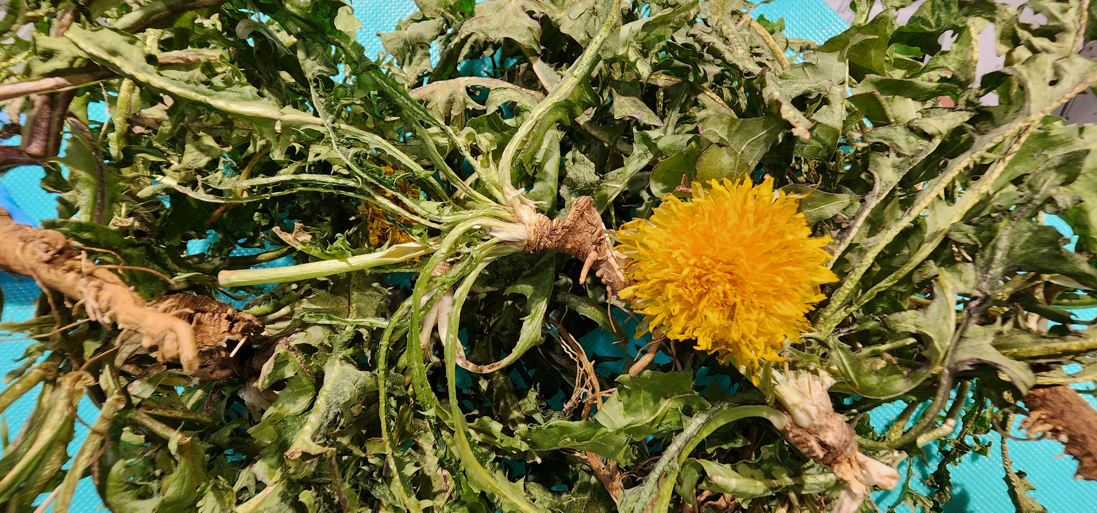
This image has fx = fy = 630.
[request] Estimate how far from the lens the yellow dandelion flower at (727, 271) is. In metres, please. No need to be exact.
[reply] About 0.11m
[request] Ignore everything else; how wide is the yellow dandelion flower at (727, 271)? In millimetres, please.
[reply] About 37mm
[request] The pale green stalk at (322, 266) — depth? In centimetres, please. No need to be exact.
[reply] About 12cm
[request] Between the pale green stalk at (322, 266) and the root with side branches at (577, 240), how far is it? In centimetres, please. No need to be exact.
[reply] About 5cm
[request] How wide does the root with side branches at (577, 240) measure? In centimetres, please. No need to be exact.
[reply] About 1cm
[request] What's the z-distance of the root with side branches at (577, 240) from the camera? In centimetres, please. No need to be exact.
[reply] About 13cm
